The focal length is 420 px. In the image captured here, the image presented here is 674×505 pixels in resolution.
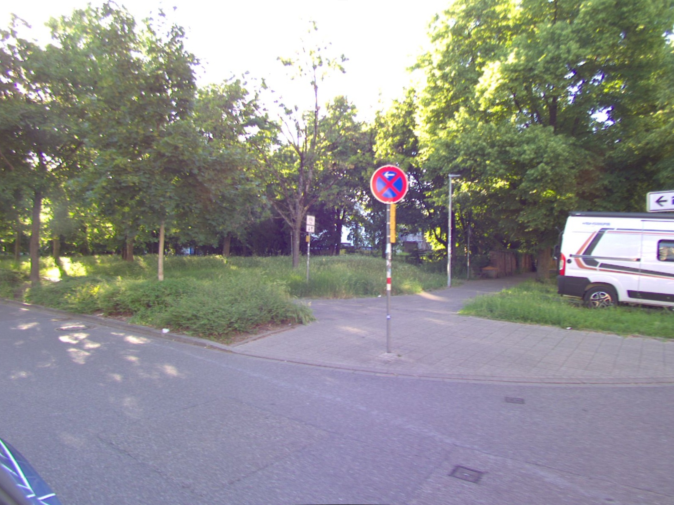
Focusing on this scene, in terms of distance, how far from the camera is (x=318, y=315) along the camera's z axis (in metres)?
10.4

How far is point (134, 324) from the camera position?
9.25m

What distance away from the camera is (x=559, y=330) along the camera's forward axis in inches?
330

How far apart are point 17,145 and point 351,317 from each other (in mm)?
16991

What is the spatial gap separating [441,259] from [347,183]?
9.11 m

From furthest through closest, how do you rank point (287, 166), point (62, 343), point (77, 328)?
point (287, 166) → point (77, 328) → point (62, 343)

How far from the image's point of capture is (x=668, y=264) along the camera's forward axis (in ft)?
32.5

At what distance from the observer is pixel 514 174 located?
17742 millimetres

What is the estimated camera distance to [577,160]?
16.6 metres

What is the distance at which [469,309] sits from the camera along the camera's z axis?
10684 mm

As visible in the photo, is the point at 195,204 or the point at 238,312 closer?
the point at 238,312

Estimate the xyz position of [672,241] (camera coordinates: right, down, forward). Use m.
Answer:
(8.03, -0.26, 9.90)

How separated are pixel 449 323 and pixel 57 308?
1070 centimetres

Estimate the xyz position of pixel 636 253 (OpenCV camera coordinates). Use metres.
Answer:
(7.42, 0.02, 10.25)

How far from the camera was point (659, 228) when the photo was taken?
10080 mm

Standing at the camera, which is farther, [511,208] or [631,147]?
[511,208]

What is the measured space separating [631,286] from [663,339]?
9.85ft

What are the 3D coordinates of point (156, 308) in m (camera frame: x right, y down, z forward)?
(-4.22, 1.28, 9.94)

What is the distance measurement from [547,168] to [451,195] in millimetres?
6740

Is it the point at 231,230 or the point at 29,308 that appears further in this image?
the point at 29,308

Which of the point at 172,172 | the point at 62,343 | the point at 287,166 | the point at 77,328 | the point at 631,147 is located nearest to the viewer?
the point at 62,343

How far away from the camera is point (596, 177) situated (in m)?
16.9

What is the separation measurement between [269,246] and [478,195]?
71.2ft
